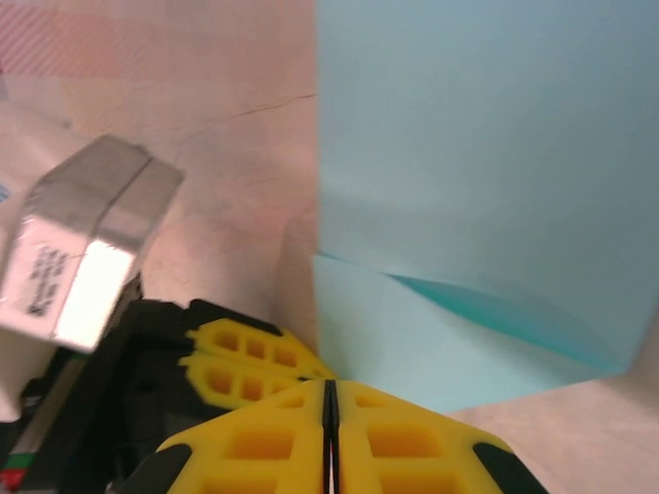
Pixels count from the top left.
Find the depth of the paper near (x=462, y=155). -> The paper near (x=462, y=155) is at a depth of 103 millimeters.
Find the depth of the point at (x=248, y=429). -> The point at (x=248, y=429) is at a depth of 69 millimeters.
Find the depth of the point at (x=241, y=457). -> The point at (x=241, y=457) is at a depth of 70 millimeters.
Find the depth of the point at (x=457, y=202). -> The point at (x=457, y=202) is at a depth of 108 millimeters.
Find the depth of the point at (x=129, y=440). -> The point at (x=129, y=440) is at a depth of 125 millimeters.
Find the depth of the point at (x=106, y=212). -> The point at (x=106, y=212) is at a depth of 84 millimeters.
Tell me how far into the scene the point at (x=62, y=145) sits, measured from the camera. -> The point at (x=62, y=145) has a depth from the camera of 95 millimeters.
At what distance from the camera does the point at (x=522, y=237) appear? -> The camera's distance to the point at (x=522, y=237) comes out to 97 millimeters.
